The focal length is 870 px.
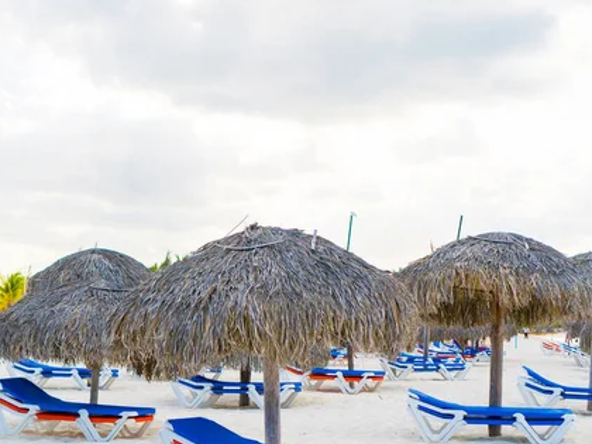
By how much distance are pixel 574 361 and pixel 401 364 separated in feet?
43.4

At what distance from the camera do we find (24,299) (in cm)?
1059

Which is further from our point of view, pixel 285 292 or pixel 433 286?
pixel 433 286

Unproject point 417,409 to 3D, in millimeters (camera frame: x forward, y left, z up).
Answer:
(9556, -1343, -2064)

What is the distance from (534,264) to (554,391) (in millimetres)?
3387

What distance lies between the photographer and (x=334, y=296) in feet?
21.8

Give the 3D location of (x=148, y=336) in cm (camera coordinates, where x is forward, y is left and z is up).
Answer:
(679, 115, -89)

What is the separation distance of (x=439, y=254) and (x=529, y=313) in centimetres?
185

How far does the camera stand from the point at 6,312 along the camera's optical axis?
34.4ft

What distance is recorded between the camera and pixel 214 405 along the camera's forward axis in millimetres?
13353

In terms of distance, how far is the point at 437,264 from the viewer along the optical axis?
32.9ft

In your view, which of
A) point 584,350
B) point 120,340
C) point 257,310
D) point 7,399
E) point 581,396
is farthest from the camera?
point 584,350

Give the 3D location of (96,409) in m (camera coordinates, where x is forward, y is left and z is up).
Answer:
(9.23, 2.12, -2.00)

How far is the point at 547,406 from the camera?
42.4 feet

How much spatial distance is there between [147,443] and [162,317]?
121 inches

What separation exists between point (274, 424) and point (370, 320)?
1184 mm

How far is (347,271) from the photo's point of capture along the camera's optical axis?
22.8 ft

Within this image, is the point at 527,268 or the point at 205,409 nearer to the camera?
the point at 527,268

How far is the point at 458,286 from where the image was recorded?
33.4ft

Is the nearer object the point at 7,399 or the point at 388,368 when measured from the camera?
the point at 7,399

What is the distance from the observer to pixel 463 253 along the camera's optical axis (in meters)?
9.96

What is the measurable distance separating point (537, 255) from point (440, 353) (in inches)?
710

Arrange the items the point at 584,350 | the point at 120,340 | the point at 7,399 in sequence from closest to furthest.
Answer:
the point at 120,340 < the point at 7,399 < the point at 584,350
